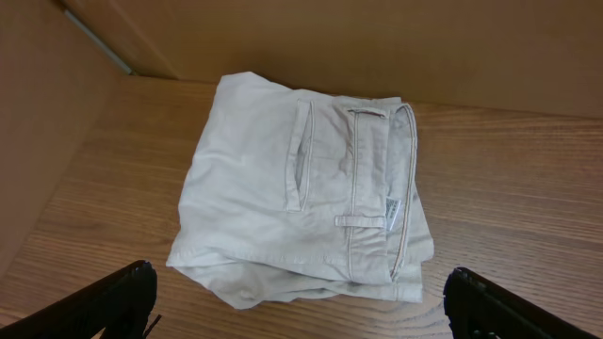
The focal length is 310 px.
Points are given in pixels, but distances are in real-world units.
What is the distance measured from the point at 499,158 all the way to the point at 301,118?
254 mm

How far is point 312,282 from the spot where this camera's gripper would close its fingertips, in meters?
0.24

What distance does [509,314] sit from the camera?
67mm

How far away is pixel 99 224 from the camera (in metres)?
0.41

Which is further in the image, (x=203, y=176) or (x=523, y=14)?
(x=203, y=176)

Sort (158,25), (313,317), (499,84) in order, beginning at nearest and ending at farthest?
(313,317), (499,84), (158,25)

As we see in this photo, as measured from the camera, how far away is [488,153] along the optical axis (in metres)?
0.39

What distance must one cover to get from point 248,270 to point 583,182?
1.316 feet

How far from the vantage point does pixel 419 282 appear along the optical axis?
0.32 meters

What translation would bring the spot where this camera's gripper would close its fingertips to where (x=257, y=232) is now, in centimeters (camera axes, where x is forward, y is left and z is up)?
(23.4, 4.7, -3.2)

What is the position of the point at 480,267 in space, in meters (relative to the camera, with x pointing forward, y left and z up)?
(0.331, -0.195, -0.106)

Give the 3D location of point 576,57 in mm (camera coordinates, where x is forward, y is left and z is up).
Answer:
(302, -273, 113)

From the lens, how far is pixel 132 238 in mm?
398

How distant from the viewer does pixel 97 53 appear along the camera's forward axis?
1.555 ft

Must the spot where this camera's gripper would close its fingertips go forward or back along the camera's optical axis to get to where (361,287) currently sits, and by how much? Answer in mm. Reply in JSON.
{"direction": "forward", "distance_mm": 225}

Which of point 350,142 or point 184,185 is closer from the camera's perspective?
point 350,142

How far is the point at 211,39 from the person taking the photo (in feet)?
1.29

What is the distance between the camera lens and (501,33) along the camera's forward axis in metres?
0.29

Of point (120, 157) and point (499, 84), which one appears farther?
point (120, 157)

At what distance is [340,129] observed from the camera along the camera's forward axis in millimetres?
365

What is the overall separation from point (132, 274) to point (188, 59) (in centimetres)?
42.9

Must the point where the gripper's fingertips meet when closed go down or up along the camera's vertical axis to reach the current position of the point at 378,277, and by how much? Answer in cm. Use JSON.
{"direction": "down", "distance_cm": 7.0}

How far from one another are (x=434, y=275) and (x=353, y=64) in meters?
0.27

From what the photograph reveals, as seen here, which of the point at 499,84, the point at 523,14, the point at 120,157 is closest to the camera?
the point at 523,14

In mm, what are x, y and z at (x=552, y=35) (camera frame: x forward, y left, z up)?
(285, -236, 127)

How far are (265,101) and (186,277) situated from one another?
0.772 feet

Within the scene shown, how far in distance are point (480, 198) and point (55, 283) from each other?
54.0 cm
